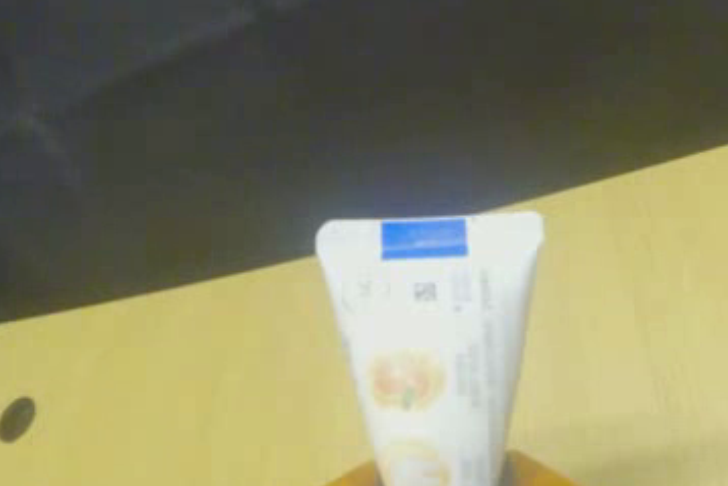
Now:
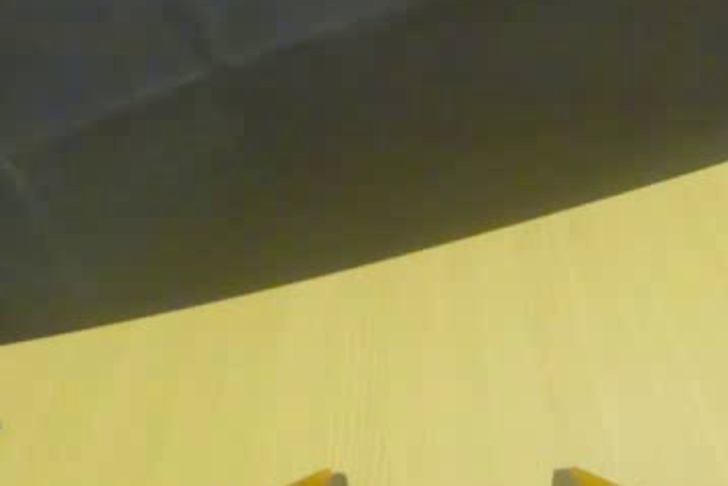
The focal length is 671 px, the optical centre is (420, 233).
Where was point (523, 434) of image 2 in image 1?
[622, 410]
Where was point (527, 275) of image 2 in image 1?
[622, 238]
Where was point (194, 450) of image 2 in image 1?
[252, 438]
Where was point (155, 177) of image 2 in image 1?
[200, 131]
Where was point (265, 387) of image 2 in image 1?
[330, 365]
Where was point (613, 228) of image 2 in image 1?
[712, 187]
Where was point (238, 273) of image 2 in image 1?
[293, 233]
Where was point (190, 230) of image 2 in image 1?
[239, 188]
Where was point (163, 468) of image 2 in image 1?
[218, 459]
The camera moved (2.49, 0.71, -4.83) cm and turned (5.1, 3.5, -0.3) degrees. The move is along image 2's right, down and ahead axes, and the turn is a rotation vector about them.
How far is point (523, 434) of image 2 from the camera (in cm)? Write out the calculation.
Same point in image 1: (622, 410)
Lens distortion: too large to triangulate
Depth ~ 33.1 cm
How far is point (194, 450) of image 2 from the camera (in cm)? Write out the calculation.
Same point in image 1: (252, 438)
Lens distortion: too large to triangulate
Depth ~ 38.3 cm
